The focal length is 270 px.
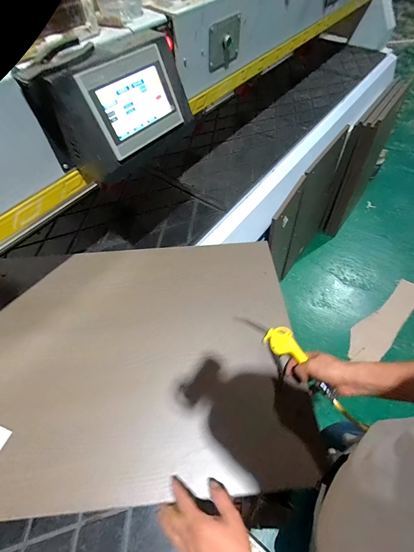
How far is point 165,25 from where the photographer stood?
1.986 feet

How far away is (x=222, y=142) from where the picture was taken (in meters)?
1.115

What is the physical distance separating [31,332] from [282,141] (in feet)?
3.676

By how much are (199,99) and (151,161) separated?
30.0 centimetres

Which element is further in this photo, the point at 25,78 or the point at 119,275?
the point at 119,275

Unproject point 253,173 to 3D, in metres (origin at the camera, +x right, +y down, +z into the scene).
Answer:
(0.178, -0.395, 1.047)

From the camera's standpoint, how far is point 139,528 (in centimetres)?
47.5

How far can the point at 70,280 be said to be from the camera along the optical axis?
0.750 m

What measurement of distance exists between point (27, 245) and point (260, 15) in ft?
3.552

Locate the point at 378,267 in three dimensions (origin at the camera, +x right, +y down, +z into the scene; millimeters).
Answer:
(1192, -57, 1894)

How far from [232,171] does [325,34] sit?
160.8cm

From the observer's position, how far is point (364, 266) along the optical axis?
1.907 meters

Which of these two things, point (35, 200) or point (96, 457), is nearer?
point (96, 457)

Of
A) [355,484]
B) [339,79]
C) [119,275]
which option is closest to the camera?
[355,484]

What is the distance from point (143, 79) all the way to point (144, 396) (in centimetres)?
65.8

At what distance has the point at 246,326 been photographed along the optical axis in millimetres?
669

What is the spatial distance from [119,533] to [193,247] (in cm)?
63.7

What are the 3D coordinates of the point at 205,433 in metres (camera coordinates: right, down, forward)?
(-0.004, 0.313, 0.540)

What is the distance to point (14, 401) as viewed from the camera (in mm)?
576

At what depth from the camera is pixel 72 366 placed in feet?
2.038

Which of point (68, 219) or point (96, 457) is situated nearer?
point (96, 457)

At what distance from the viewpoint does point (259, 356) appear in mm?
628

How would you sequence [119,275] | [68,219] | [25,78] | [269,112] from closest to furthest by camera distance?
[25,78] < [119,275] < [68,219] < [269,112]
